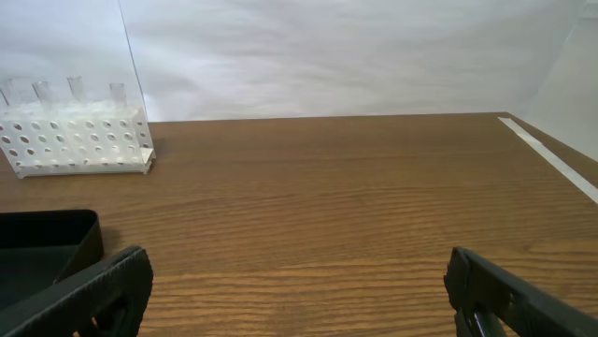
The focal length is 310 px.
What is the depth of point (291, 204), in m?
0.40
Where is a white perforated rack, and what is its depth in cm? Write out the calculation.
Position in the image: (71, 137)
Endpoints: (75, 102), (78, 174)
Apparent size = √((78 − 75)² + (174 − 102)²) = 72 px
Real size ≈ 10.2 cm
Distance from the camera = focal length × real size ÷ apparent size = 310 × 10.2 ÷ 72 = 43.9 cm
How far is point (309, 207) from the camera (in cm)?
39.5
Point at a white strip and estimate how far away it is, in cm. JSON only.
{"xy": [577, 181], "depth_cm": 46.0}
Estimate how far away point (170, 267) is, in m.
0.31
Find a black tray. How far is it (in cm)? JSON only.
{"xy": [50, 239], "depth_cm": 31.7}
